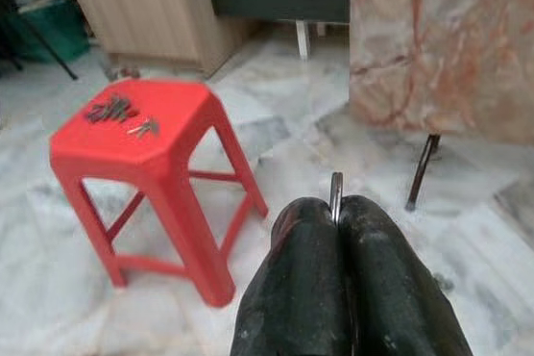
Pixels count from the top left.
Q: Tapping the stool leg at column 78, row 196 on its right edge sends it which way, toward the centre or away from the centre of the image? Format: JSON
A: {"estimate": "away from the centre"}
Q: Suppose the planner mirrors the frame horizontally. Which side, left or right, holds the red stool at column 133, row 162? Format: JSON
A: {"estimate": "right"}
